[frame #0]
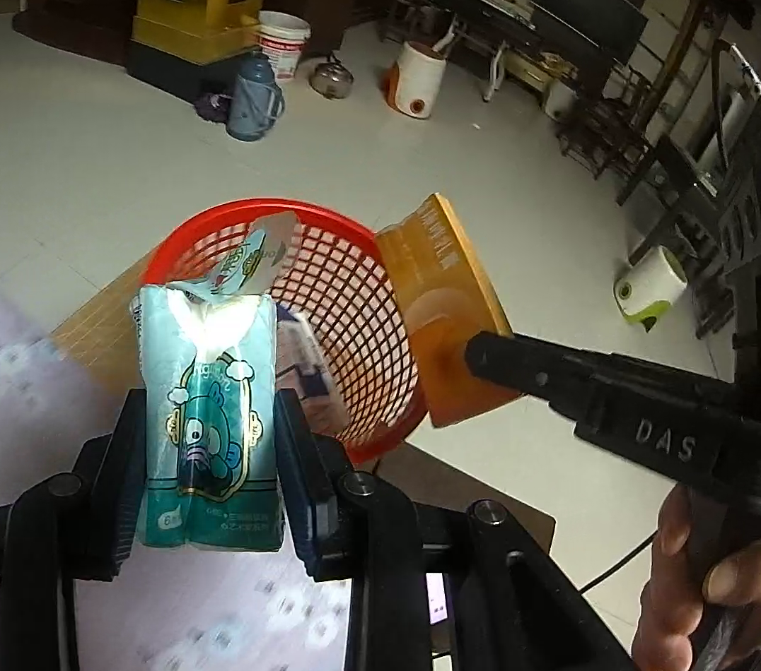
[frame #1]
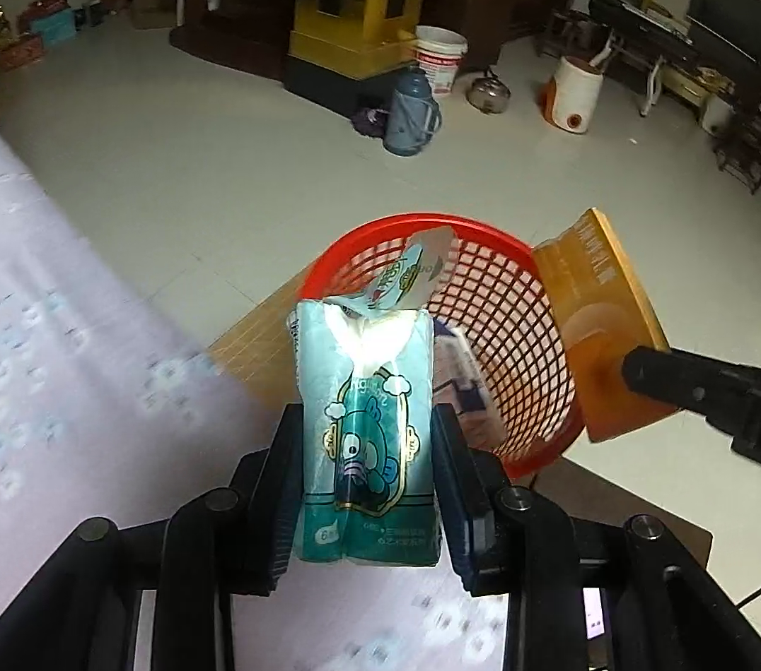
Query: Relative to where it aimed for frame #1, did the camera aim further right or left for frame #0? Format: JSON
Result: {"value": "right"}
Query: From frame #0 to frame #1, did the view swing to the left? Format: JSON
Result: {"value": "yes"}
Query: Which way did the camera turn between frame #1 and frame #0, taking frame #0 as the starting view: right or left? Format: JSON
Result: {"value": "left"}
